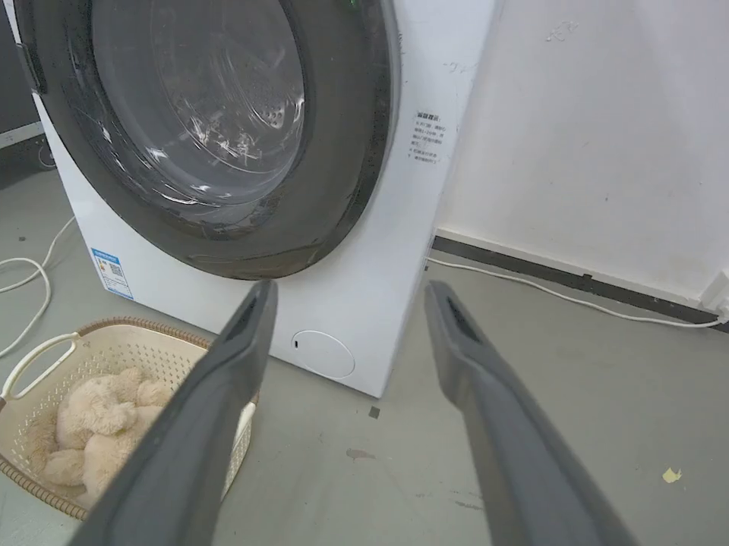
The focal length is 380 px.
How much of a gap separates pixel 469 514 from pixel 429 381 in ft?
0.755

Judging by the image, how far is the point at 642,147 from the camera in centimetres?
78.0

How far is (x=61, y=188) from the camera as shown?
1.101 meters

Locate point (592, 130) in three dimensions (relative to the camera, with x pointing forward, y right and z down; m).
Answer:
(0.790, 0.472, -0.297)

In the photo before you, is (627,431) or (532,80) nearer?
(627,431)

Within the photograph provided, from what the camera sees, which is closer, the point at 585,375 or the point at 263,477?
the point at 263,477

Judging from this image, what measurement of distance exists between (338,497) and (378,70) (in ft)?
1.820

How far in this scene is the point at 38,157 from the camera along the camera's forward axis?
114.0 cm

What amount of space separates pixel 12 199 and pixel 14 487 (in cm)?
94.4

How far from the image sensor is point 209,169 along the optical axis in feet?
1.714

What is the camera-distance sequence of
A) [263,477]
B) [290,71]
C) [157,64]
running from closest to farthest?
1. [290,71]
2. [157,64]
3. [263,477]

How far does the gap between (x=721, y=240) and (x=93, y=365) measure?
4.085ft

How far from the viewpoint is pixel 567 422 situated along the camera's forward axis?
2.289ft

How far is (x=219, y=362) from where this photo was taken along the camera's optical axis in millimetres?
81

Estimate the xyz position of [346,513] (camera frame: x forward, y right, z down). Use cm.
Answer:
(53.1, -2.6, 34.4)

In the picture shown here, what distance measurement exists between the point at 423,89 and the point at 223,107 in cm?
26.8

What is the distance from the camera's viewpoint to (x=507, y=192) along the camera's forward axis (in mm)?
917

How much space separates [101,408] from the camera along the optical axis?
455 mm

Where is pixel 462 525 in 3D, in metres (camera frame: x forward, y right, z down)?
(0.542, 0.140, 0.364)

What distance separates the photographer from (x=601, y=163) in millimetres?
821

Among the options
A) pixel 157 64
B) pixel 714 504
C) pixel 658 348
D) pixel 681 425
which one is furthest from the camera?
pixel 658 348

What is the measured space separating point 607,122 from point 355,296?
0.660 m

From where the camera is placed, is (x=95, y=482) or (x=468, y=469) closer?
(x=95, y=482)
